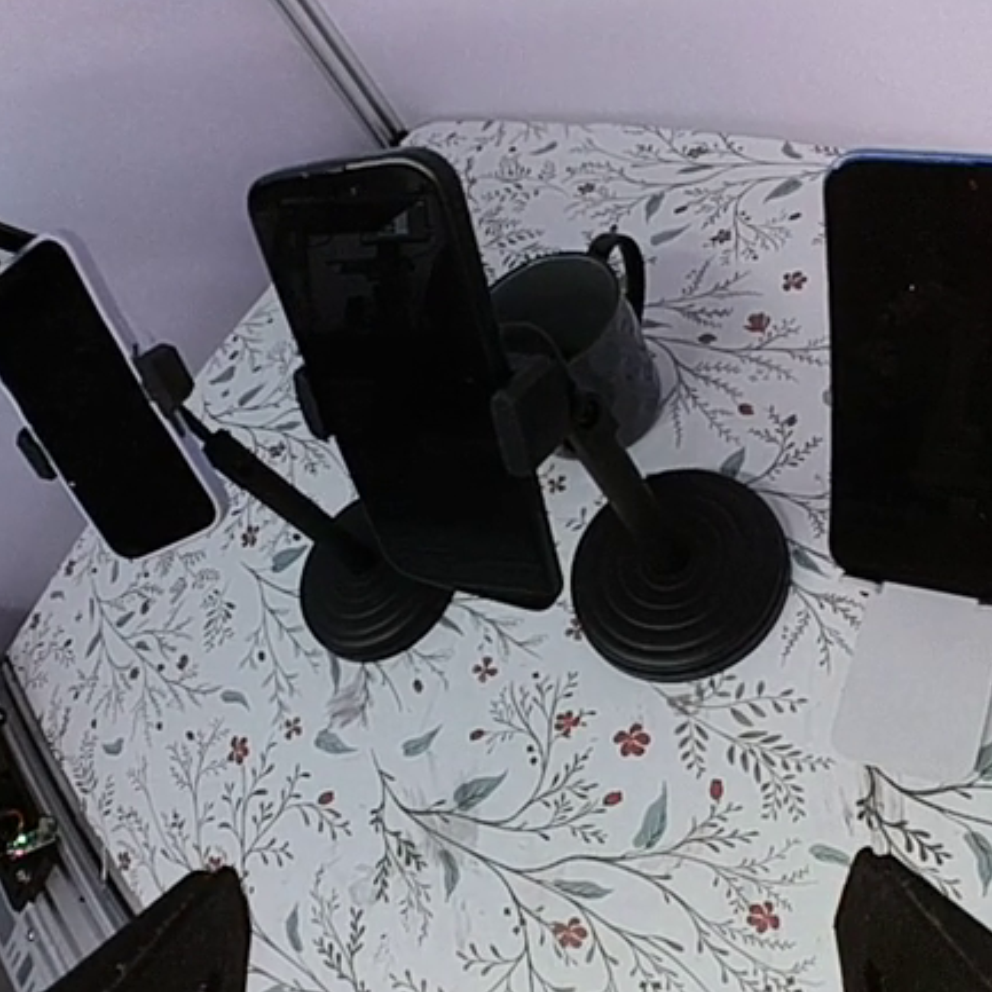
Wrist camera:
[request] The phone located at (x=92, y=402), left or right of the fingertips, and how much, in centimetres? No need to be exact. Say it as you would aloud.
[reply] Eighteen centimetres left
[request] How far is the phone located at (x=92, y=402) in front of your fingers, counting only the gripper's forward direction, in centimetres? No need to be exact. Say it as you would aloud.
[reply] Twenty-two centimetres
